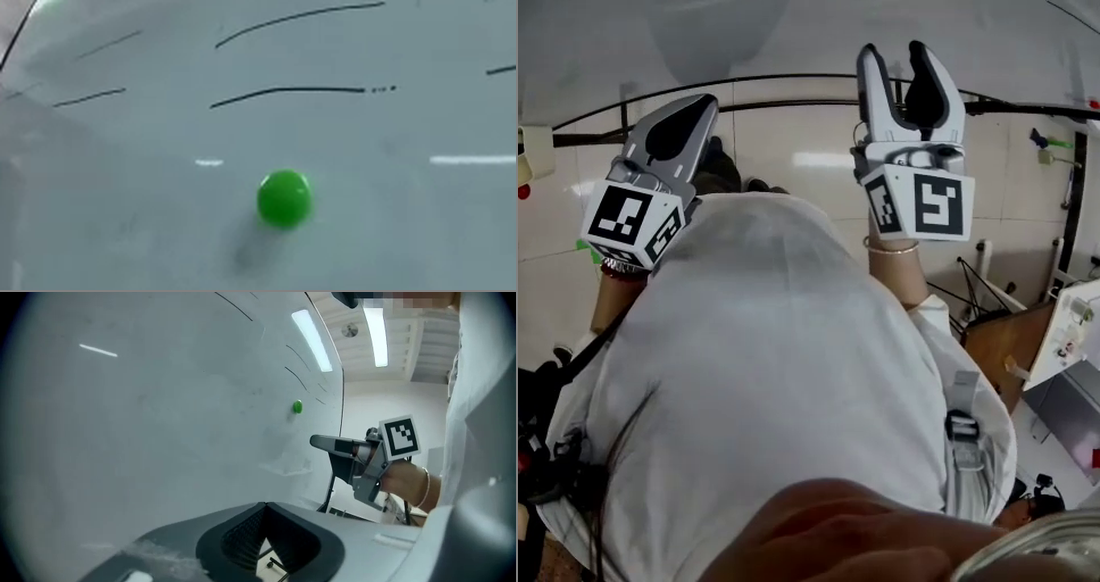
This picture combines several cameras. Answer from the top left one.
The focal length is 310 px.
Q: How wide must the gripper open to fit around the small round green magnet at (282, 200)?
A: 2.5cm.
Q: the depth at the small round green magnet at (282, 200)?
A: 14.0cm.
